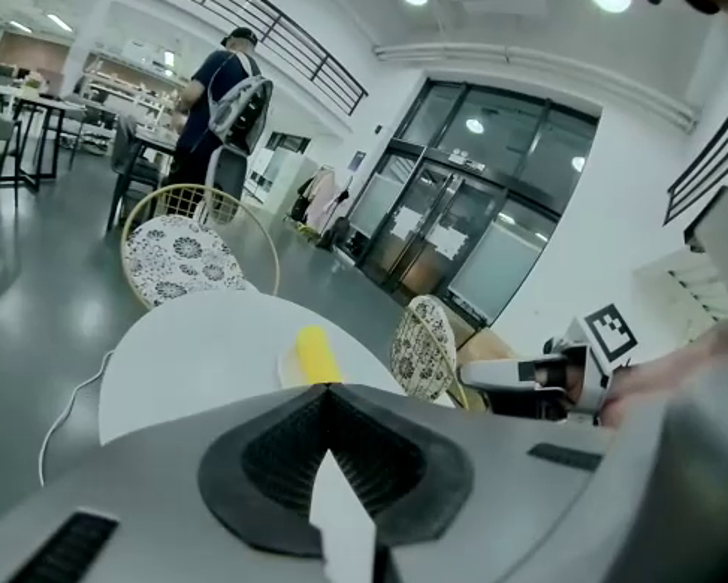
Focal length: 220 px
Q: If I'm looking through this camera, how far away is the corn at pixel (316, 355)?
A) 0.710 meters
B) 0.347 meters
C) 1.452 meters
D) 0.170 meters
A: B)
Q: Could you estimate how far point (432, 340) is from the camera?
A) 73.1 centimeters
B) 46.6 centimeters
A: A)
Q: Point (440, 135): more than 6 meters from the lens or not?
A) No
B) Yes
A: A)
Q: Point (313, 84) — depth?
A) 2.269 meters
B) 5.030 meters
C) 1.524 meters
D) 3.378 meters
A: D)
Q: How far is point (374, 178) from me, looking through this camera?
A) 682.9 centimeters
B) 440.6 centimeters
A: B)
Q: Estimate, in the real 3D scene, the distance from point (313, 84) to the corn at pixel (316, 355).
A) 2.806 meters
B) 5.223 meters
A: B)
